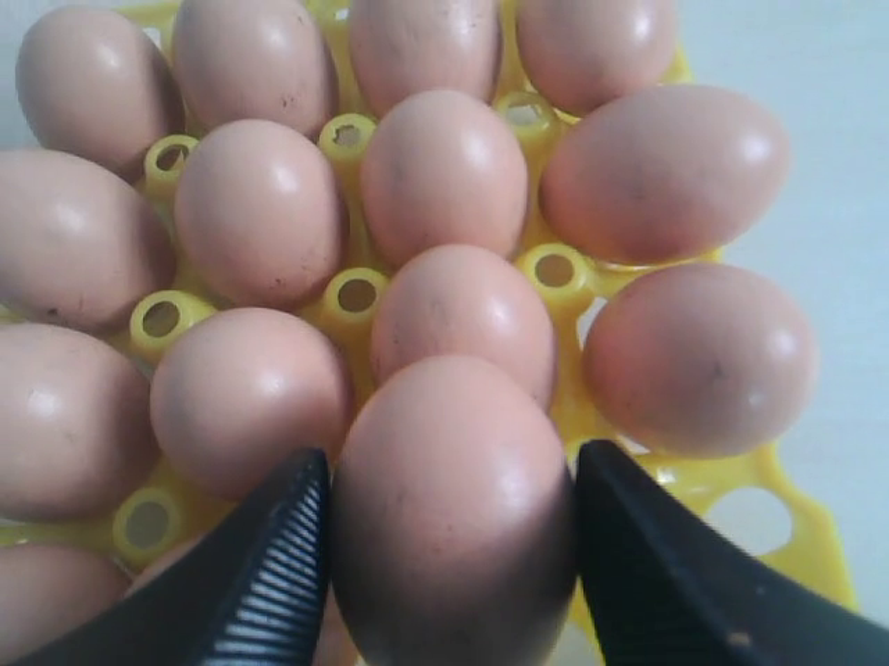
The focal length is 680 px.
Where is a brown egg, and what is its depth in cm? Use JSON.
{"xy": [453, 534], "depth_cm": 9.3}
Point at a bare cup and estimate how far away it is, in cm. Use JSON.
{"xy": [750, 522], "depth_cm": 18.5}
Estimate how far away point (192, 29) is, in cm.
17.5
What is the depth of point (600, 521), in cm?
10.2
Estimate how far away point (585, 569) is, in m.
0.111
